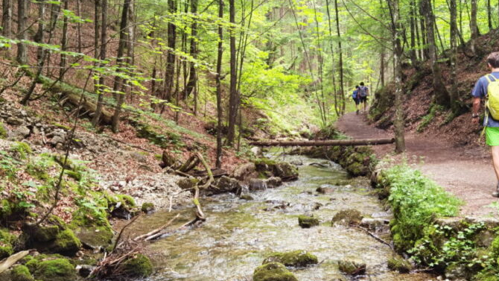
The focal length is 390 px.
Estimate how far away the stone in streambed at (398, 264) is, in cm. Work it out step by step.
Edge pixels: (387, 261), (412, 268)
True span ≈ 41.9 cm
Span in the image = √((412 − 387)² + (268 − 261)²) = 26 px
Depth = focal length × true span / span in the image = 390 × 41.9 / 26 = 628.5 cm
